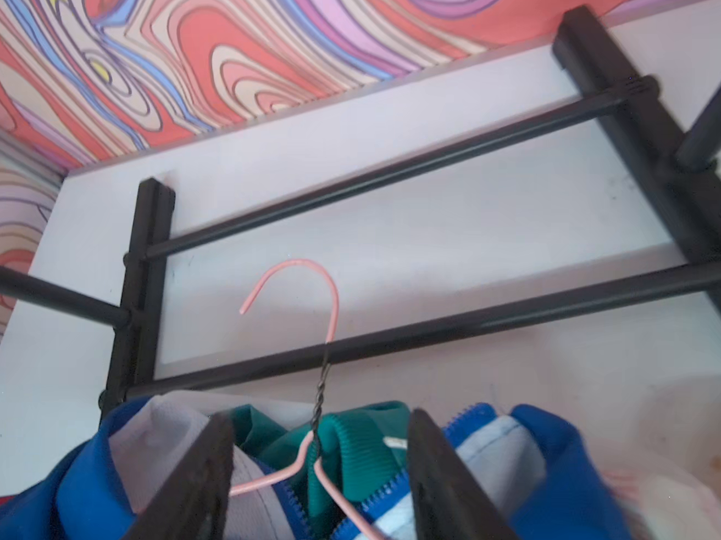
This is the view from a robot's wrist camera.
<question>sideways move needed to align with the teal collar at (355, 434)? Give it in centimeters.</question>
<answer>1.5 centimetres to the right.</answer>
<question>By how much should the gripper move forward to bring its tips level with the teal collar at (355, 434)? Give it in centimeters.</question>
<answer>Approx. 5.9 centimetres.</answer>
